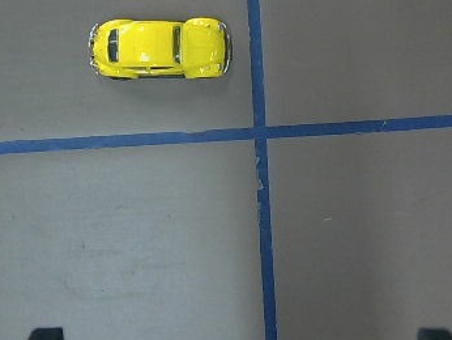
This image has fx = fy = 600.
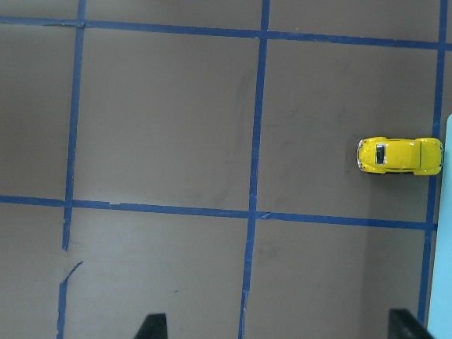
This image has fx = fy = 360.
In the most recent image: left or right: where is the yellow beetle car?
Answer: right
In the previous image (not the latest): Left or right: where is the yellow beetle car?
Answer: left
